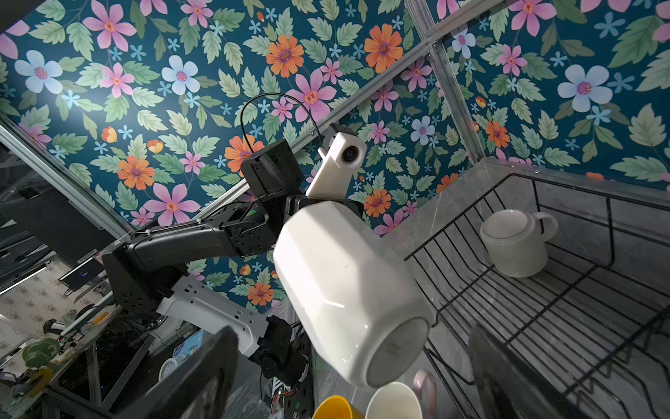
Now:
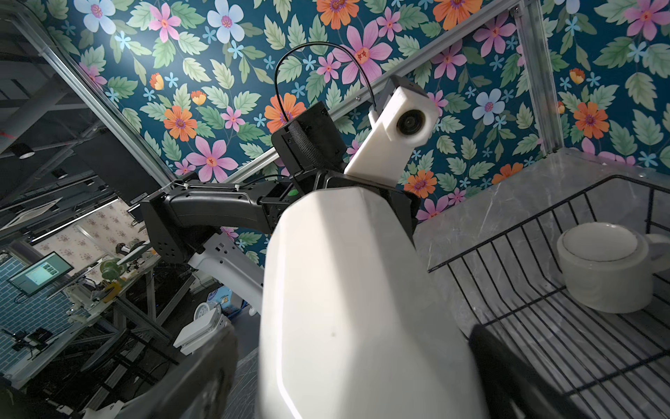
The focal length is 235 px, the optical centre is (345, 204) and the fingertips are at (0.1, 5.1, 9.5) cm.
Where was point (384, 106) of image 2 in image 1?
[329, 145]
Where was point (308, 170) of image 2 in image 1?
[273, 193]
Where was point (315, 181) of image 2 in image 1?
[287, 204]
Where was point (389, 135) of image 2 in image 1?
[337, 164]
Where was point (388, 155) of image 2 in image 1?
[338, 178]
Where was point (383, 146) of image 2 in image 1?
[334, 172]
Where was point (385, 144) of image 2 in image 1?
[335, 170]
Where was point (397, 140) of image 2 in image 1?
[343, 167]
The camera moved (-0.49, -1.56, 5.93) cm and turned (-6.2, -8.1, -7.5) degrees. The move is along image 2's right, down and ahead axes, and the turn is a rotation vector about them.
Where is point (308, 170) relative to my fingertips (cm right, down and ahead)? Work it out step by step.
In image 1: (273, 193)
Lens distortion: small
Corrected for the turn = (273, 193) rotated by (6.2, 8.1, 7.5) degrees = (311, 161)
Disparity in y = 161 - 170 = -9 px, too small to triangulate
Depth ≈ 25.4 cm
Right of the camera ≈ -4.0 cm
Down from the camera ≈ -3.4 cm
Offset = (right, down, depth) - fingertips = (-4.0, -3.4, 25.4) - (0.1, 5.1, 9.5) = (-4.1, -8.5, 15.9) cm
Between the fingers? no
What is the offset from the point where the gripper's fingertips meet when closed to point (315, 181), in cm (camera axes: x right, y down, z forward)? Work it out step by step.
In image 1: (287, 204)
Lens distortion: small
Corrected for the turn = (287, 204) rotated by (6.2, 8.1, 7.5) degrees = (323, 173)
Disparity in x = 323 - 315 = 8 px, too small to triangulate
Depth ≈ 22.2 cm
Right of the camera ≈ -2.8 cm
Down from the camera ≈ -2.0 cm
Offset = (right, down, depth) - fingertips = (-2.8, -2.0, 22.2) - (0.1, 5.1, 9.5) = (-2.9, -7.1, 12.7) cm
Between the fingers? no
